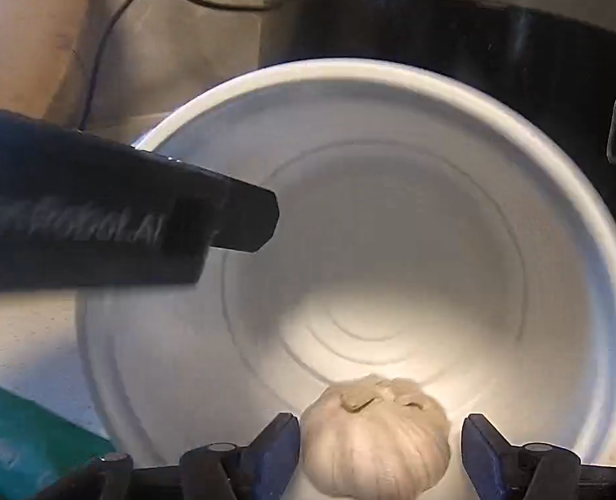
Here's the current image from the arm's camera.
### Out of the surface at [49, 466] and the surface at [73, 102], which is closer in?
The surface at [49, 466] is nearer the lens.

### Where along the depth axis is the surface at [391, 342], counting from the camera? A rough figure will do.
The surface at [391, 342] sits about 14 centimetres away.

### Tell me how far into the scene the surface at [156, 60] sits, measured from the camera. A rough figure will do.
It's roughly 49 centimetres from the lens.

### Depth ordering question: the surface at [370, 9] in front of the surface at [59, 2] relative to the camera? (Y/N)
Y

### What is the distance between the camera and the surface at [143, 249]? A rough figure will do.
The camera is 8 centimetres from the surface at [143, 249].

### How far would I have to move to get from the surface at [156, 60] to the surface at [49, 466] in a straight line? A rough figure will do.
45 centimetres

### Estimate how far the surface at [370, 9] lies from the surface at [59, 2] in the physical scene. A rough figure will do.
I'd say 27 centimetres.

